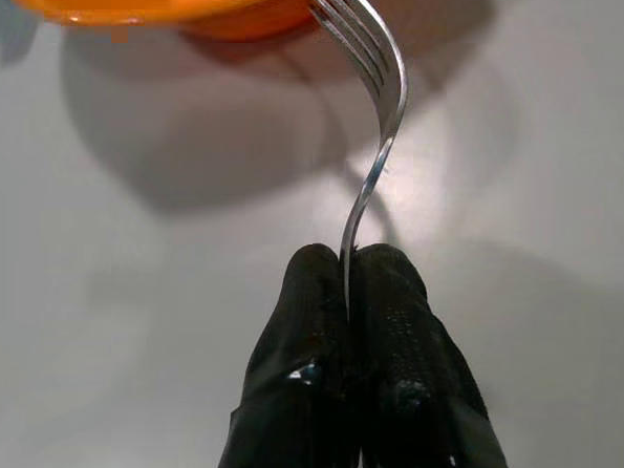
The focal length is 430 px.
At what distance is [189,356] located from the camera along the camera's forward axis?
132 mm

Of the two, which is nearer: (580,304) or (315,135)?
(580,304)

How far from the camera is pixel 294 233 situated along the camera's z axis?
0.140 metres

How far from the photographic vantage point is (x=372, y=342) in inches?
2.61

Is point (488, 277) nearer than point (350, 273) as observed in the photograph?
No

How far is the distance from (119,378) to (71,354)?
0.066ft

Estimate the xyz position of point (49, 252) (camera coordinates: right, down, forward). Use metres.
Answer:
(-0.097, 0.007, 0.156)

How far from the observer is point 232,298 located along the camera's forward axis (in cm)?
13.6

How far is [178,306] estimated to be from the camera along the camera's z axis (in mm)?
139

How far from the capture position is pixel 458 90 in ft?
0.482

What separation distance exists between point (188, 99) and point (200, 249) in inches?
2.58

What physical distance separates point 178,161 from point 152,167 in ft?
0.035

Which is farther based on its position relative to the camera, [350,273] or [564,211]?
[564,211]

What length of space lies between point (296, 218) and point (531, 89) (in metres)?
0.091

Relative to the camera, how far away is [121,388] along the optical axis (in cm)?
13.3

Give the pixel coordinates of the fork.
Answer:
(389, 106)

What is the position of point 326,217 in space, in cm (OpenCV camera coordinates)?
(0.5, -0.5, 14.0)

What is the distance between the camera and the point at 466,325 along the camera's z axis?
0.396 feet
